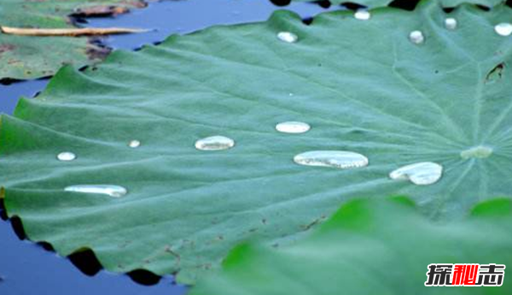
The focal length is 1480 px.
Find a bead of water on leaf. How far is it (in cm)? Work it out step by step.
Position in the image: (332, 159)
Endpoints: (293, 157), (367, 160)
Span in the image = sqrt((367 - 293)^2 + (160 - 157)^2) = 74 px
Physical span: about 3.5 cm
Depth = focal length * physical span / span in the image = 1480 * 3.5 / 74 = 70.0 cm
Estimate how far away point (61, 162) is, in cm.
72.6
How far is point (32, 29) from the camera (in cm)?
89.4
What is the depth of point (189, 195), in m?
0.688
